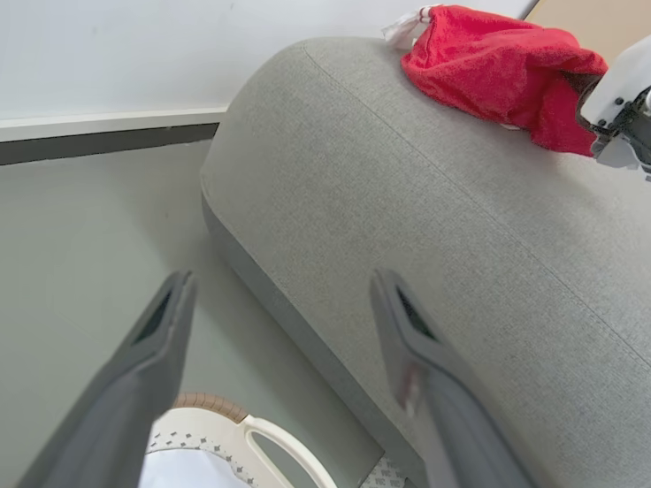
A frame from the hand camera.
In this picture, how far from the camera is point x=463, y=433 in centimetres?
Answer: 6.7
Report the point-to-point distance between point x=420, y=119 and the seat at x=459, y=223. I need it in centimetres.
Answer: 11.0
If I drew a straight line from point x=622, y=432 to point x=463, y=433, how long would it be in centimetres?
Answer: 38.8
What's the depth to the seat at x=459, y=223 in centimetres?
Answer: 39.4
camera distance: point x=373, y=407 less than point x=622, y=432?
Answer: No
